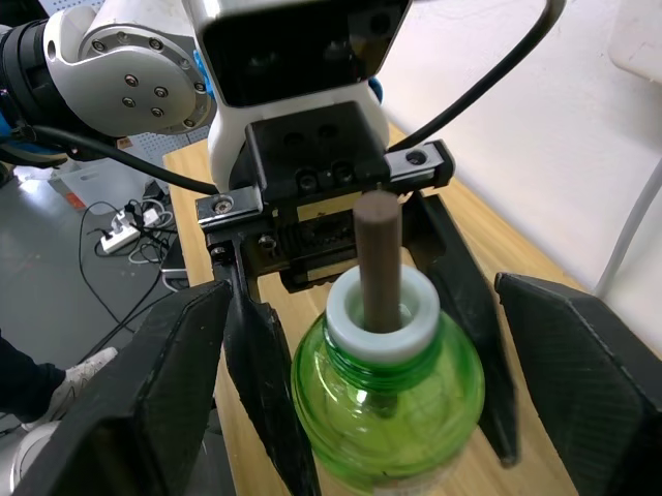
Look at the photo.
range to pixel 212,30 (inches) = 3.3
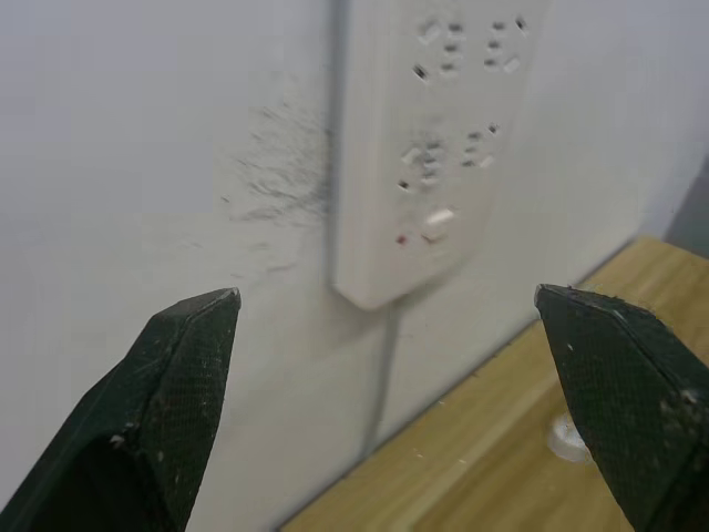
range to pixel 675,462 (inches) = 2.4
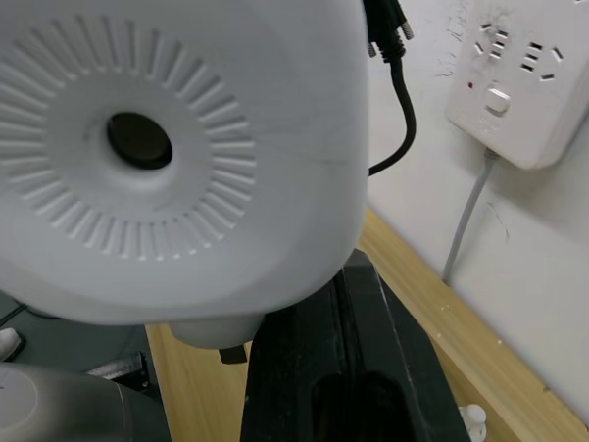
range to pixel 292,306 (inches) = 2.7
